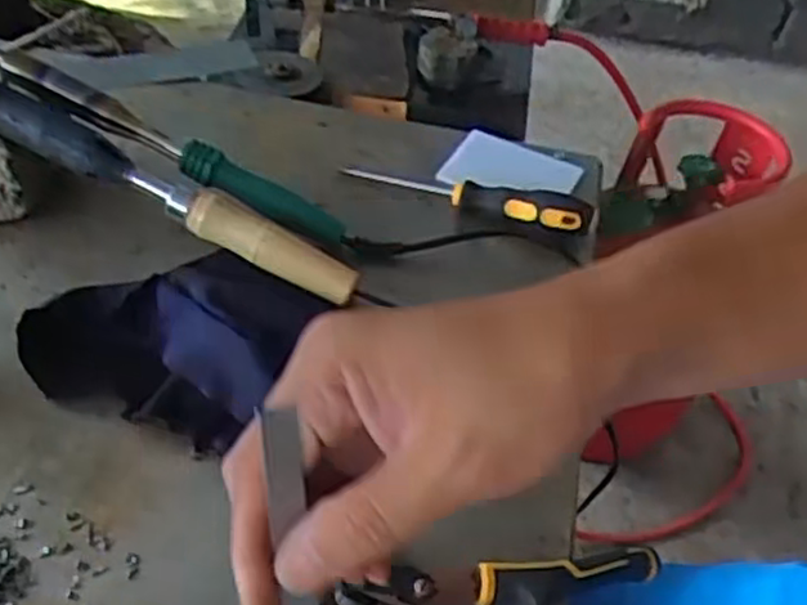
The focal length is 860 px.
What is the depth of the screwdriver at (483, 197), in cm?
66.0
